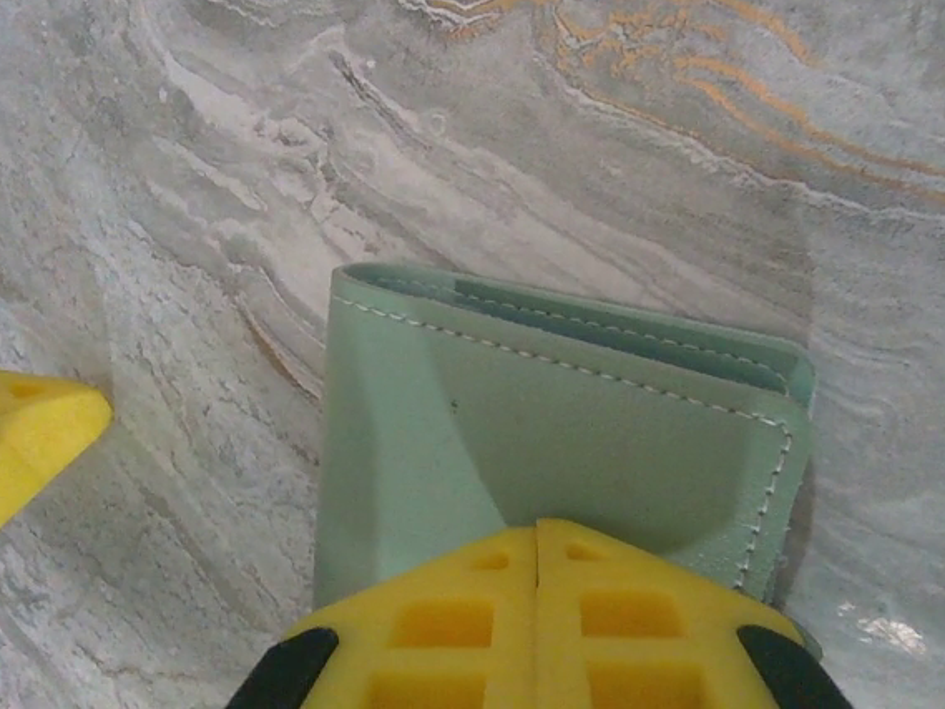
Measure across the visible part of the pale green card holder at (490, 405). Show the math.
Actual size ≈ 7.4 cm
Edge pixels: (325, 433), (806, 459)
Apparent size = √((806 - 325)² + (459 - 433)²) = 482 px
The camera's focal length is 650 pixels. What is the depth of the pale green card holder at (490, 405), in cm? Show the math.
Depth = focal length × actual size / apparent size = 650 × 7.4 / 482 = 10.0 cm
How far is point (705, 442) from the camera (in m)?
0.086
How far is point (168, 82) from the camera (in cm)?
13.4
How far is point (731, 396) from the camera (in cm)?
8.4
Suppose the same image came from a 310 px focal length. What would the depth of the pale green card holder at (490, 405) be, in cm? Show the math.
Depth = focal length × actual size / apparent size = 310 × 7.4 / 482 = 4.8 cm
